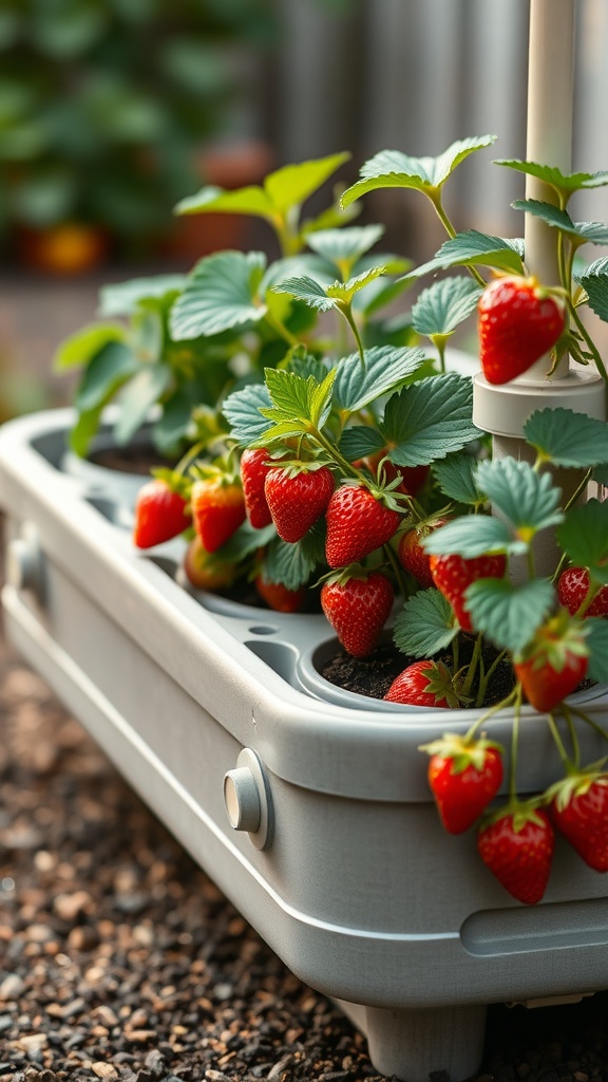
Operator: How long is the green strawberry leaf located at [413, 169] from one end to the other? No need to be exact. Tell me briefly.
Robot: Around 6cm, longest side.
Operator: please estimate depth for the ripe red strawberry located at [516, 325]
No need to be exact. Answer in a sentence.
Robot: It's about 79cm away.
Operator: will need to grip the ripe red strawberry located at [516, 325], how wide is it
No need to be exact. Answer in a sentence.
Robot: I'd estimate 3cm.
